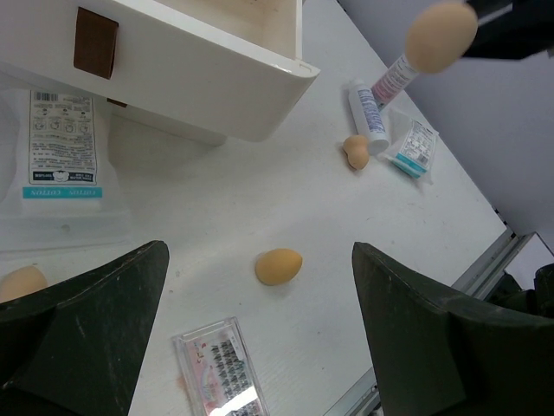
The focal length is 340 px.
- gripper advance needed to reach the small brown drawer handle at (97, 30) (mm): 112
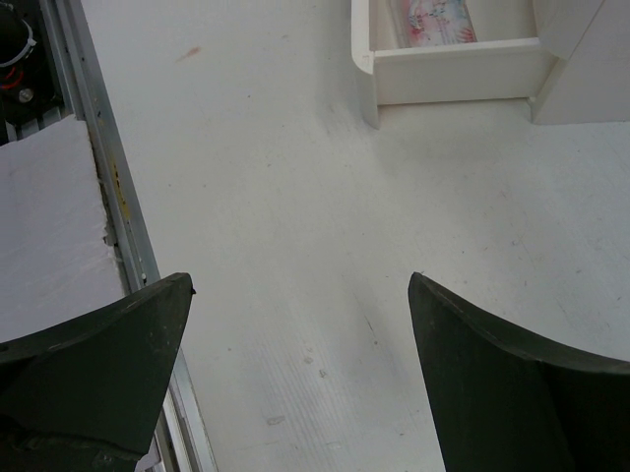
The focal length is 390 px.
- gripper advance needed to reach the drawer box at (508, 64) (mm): 195
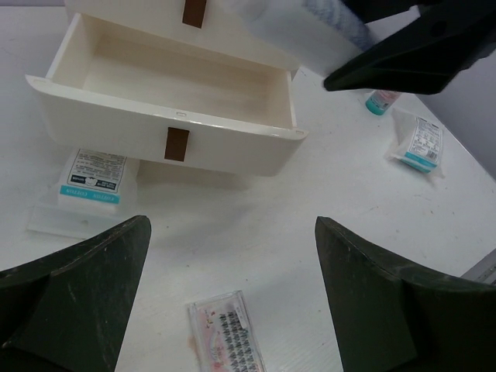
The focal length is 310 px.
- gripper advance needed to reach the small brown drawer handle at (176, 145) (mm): 141
